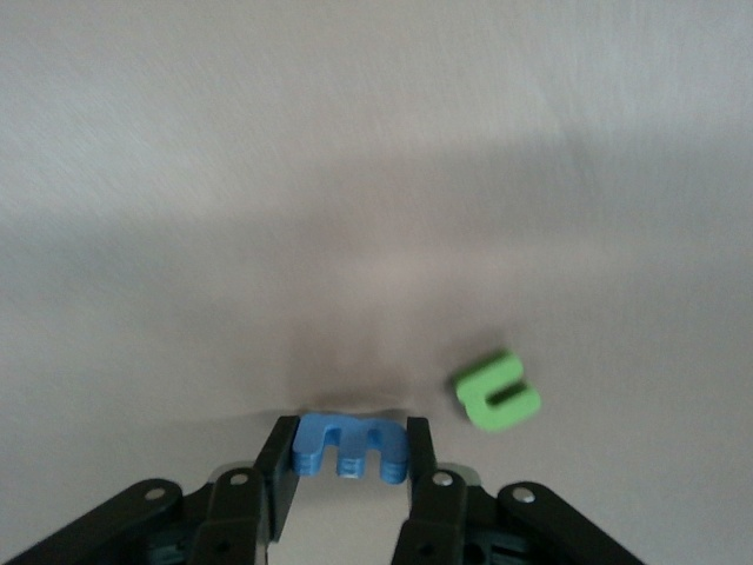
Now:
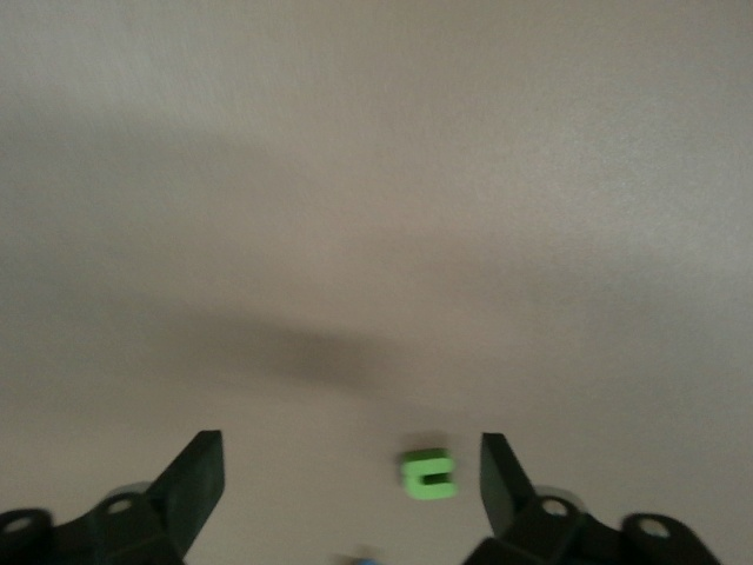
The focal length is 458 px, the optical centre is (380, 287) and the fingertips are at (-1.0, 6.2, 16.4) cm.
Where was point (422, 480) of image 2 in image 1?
[489, 403]
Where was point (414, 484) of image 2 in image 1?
[481, 412]
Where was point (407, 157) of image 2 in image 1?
out of view
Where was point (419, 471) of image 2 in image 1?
[481, 390]
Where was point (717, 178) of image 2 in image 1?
out of view
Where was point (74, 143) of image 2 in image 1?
out of view
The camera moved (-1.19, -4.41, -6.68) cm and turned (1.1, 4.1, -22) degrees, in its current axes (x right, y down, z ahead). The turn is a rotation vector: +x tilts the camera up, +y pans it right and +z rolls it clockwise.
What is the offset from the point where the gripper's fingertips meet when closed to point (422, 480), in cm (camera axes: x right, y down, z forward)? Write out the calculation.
Same point in image 1: (489, 403)
Lens distortion: small
Without the rotation = (489, 403) rotated by (-1.1, -4.1, 22) degrees = (404, 437)
Parallax in y = 437 - 480 = -43 px
Pixels from centre = 437 - 287 = 150 px
Depth = (focal length * move down - pixels from centre * move ahead) / parallax = (458 * (-4.41) - 150 * (-6.68)) / (-43) = (-2019.78 - (-1002)) / (-43) = -1017.78 / (-43) = 23.7 cm
Right of the camera = (x - centre x) * depth / focal length = (422 - 380) * 23.7 / 458 = 2.2 cm
Down from the camera = (y - centre y) * depth / focal length = (480 - 287) * 23.7 / 458 = 10.0 cm
From the fingertips = (right, down, depth) - fingertips = (2.2, 10.0, 23.7) - (-1.0, 6.2, 16.4) = (3.2, 3.8, 7.3) cm
Between the fingers? no
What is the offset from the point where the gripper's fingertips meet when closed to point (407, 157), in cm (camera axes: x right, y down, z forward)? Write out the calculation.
Same point in image 1: out of view, so can't triangulate
Depth by eye: about 19.6 cm
Right of the camera = (x - centre x) * depth / focal length = (407 - 380) * 19.6 / 458 = 1.2 cm
Down from the camera = (y - centre y) * depth / focal length = (157 - 287) * 19.6 / 458 = -5.6 cm
From the fingertips = (right, down, depth) - fingertips = (1.2, -5.6, 19.6) - (-1.0, 6.2, 16.4) = (2.2, -11.8, 3.2) cm
Between the fingers? no
